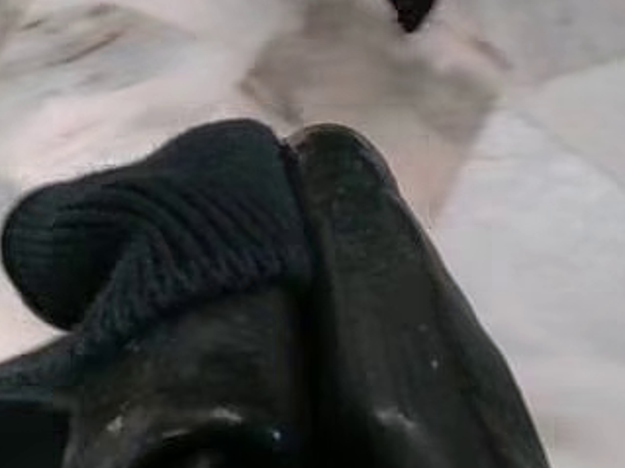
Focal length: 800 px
The estimated depth of the surface at (x=471, y=47) from the camera is 43.9 inches.
The picture puts the surface at (x=42, y=94) at a depth of 41.1 inches.
The distance of the surface at (x=545, y=102) from the surface at (x=396, y=59) is about 8.0 inches.
The surface at (x=34, y=138) is at a depth of 39.8 inches.
From the viewpoint of this photo, the surface at (x=396, y=59) is 43.2 inches away.
